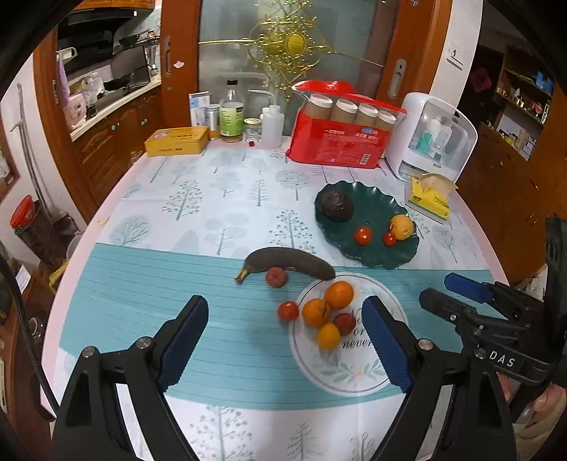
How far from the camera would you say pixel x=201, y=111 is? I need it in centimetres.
57.1
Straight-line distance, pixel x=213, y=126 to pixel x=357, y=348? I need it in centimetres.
66.9
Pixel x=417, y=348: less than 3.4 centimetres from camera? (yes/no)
no
